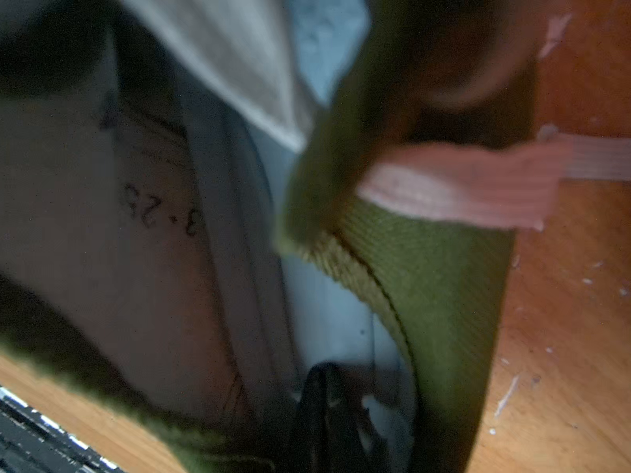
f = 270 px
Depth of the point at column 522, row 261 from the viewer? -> That's 9 centimetres.
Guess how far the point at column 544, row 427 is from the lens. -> Looks like 11 centimetres.
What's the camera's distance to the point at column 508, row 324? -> 10 centimetres.
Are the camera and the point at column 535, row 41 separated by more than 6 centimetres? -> Yes.
